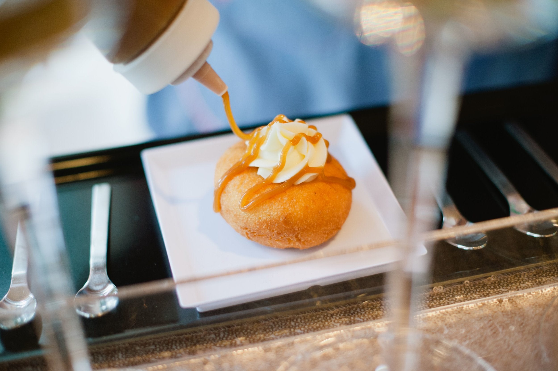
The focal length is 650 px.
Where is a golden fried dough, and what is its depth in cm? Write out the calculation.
Location: (286, 207)
Edges: (221, 194), (345, 217)
Size in the image = √((345 - 221)² + (217 - 194)²) = 126 px
Physical size ≈ 7.2 cm
Depth = focal length · physical size / size in the image = 650 · 7.2 / 126 = 37.1 cm
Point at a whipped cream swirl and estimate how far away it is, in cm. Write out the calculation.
Location: (293, 154)
Edges: (246, 143), (327, 152)
Size in the image = √((327 - 246)² + (152 - 143)²) = 81 px
Physical size ≈ 4.7 cm
Depth = focal length · physical size / size in the image = 650 · 4.7 / 81 = 37.7 cm
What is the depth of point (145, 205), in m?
0.406
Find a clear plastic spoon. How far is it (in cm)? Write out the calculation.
Location: (97, 260)
Edges: (95, 316), (102, 183)
Size in the image = √((102 - 95)² + (316 - 183)²) = 133 px
Physical size ≈ 7.1 cm
Depth = focal length · physical size / size in the image = 650 · 7.1 / 133 = 34.7 cm
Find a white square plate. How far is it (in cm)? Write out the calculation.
Location: (235, 251)
Edges: (161, 226), (400, 220)
Size in the image = √((400 - 161)² + (226 - 220)²) = 239 px
Physical size ≈ 14.3 cm
Depth = focal length · physical size / size in the image = 650 · 14.3 / 239 = 38.9 cm
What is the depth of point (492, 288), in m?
0.319
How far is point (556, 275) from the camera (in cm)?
31.9
